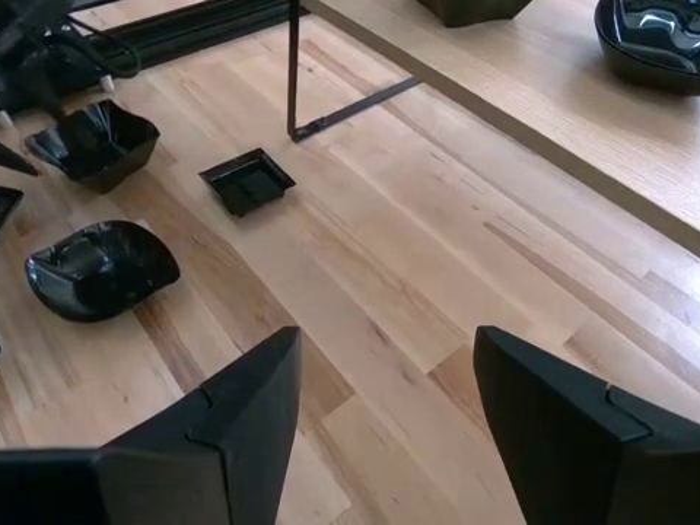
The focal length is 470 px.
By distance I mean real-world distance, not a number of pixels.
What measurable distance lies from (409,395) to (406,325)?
52 millimetres

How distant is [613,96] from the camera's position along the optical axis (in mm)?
263

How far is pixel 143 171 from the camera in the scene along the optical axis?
433mm

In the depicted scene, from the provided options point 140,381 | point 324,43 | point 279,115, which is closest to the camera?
point 140,381

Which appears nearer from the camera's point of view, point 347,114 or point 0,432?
point 0,432

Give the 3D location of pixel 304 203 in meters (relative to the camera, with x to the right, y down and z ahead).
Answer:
(-0.040, -0.051, 0.412)

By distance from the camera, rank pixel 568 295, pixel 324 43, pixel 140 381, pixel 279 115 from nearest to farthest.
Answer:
pixel 140 381, pixel 568 295, pixel 279 115, pixel 324 43

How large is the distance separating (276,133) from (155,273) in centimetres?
20.4

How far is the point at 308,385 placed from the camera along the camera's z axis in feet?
1.01

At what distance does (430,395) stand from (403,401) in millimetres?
19

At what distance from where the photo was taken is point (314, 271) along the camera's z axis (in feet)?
1.20

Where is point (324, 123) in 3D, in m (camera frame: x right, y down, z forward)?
(-0.026, -0.142, 0.480)

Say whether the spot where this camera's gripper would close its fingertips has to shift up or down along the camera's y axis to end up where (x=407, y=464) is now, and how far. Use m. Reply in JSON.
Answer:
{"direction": "down", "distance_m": 0.101}

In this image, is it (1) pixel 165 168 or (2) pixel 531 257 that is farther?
(1) pixel 165 168

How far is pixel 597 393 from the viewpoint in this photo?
7.1 cm

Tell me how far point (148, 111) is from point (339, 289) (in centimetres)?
30.2

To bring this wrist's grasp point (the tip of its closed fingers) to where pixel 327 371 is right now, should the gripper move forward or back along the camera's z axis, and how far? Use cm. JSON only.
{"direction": "forward", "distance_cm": 20.5}

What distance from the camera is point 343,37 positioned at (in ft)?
1.95

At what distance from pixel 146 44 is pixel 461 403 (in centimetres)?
52.8

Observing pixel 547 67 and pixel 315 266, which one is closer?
pixel 547 67

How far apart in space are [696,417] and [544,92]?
0.23 meters

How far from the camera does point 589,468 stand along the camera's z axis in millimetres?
64

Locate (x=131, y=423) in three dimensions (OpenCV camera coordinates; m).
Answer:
(-0.135, 0.100, 0.289)

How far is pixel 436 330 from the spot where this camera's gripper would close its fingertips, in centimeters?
23.4

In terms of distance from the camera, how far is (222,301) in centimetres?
34.7

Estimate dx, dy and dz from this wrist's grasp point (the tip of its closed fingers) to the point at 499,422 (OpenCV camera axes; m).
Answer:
(0.019, 0.012, -0.018)

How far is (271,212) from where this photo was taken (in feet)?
1.33
